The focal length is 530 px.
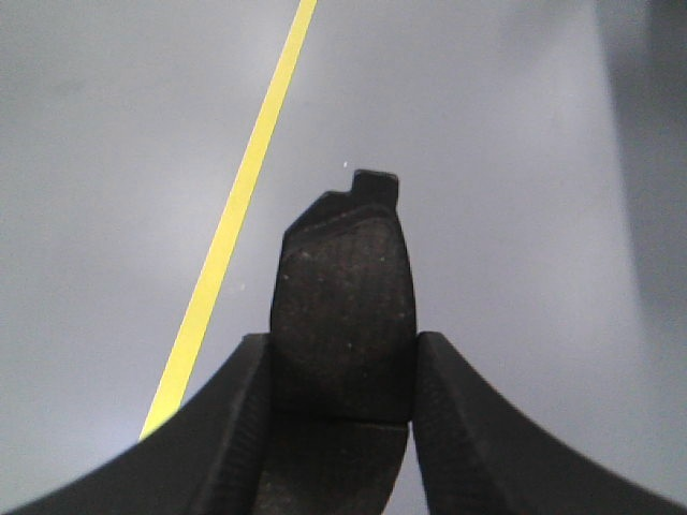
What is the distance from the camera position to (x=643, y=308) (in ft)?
3.974

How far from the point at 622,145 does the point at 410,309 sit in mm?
1592

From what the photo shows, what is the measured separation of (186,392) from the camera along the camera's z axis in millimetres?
1033

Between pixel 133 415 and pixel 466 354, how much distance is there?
0.677 meters

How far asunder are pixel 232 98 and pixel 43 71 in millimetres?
545

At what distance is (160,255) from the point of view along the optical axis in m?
1.214

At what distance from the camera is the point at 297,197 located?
1.333 meters

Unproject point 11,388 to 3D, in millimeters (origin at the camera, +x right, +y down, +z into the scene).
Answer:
(-646, 298, 1033)

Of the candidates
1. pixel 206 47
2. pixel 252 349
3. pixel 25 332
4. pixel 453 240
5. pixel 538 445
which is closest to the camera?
pixel 538 445

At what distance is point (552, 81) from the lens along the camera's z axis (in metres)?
1.635

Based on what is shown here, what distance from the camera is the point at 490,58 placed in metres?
1.680

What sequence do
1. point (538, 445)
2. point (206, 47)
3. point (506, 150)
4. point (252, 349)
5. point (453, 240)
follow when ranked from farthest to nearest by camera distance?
1. point (206, 47)
2. point (506, 150)
3. point (453, 240)
4. point (252, 349)
5. point (538, 445)

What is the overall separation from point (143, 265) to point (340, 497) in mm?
1168

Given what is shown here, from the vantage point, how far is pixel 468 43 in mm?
1720

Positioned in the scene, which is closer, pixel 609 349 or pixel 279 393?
pixel 279 393

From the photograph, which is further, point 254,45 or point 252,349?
point 254,45

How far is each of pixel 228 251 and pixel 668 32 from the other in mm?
1646

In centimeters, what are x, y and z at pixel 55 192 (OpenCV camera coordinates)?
(-70.1, -10.6, 129.5)

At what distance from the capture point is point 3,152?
53.34 inches

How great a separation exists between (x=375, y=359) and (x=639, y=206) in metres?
1.467

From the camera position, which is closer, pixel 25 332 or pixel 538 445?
pixel 538 445

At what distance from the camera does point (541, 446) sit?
7.6 centimetres

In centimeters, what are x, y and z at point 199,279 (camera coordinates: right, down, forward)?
(-32.4, 9.7, 118.6)
